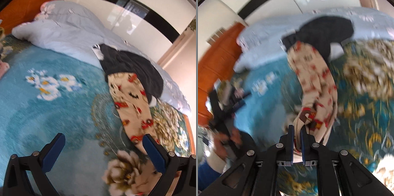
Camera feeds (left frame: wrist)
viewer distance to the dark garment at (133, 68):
44.4 cm
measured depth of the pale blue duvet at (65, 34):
40.4 cm
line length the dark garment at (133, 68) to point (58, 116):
41.4 cm
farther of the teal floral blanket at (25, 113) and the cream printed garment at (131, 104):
The cream printed garment
